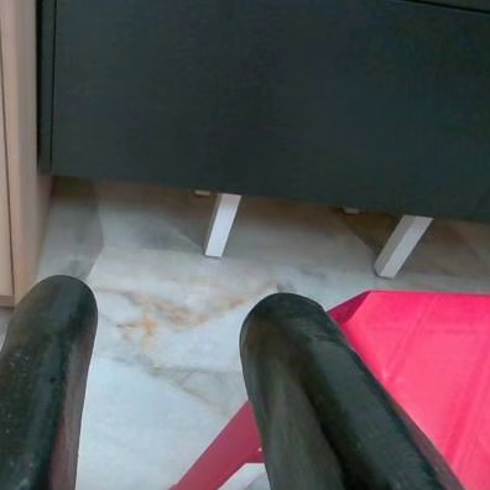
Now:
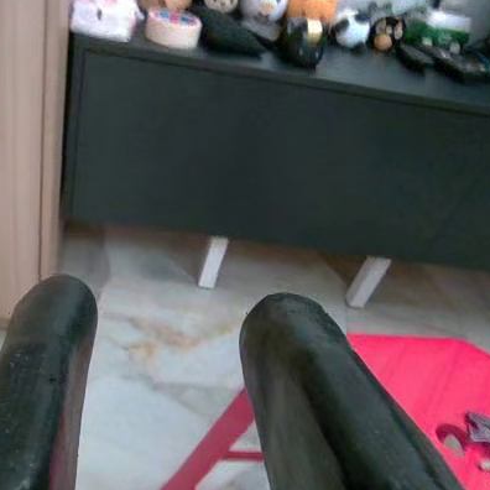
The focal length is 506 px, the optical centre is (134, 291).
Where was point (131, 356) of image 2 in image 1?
[127, 336]
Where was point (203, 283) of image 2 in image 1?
[211, 252]
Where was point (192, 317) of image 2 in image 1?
[198, 290]
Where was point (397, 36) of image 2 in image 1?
out of view
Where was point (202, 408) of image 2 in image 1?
[212, 397]
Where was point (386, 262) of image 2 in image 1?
[424, 225]
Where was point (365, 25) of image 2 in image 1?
out of view
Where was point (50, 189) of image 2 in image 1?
[16, 124]
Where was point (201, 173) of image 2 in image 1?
[207, 112]
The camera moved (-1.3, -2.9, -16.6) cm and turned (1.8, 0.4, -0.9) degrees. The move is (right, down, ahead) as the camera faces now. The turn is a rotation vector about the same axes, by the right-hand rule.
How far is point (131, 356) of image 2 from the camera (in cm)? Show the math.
In image 1: (127, 336)
Lens distortion: small
Corrected for the turn = (127, 336) rotated by (-1.8, -0.4, 0.9) degrees = (123, 352)
Disparity in x = 123 - 131 = -8 px, too small to triangulate
Depth by eye ≈ 108.2 cm
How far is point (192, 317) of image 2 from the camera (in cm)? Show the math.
In image 1: (198, 290)
Lens distortion: small
Corrected for the turn = (198, 290) rotated by (-1.8, -0.4, 0.9) degrees = (194, 307)
Disparity in y = 307 - 317 = -10 px
Pixels from centre = 307 - 291 = 16 px
Depth = (focal length × move down - pixels from centre × move ahead) / disparity = (506 × (-2.9) - 16 × (-16.6)) / (-10) = (-1467.4 - (-265.6)) / (-10) = -1201.8 / (-10) = 120.2 cm
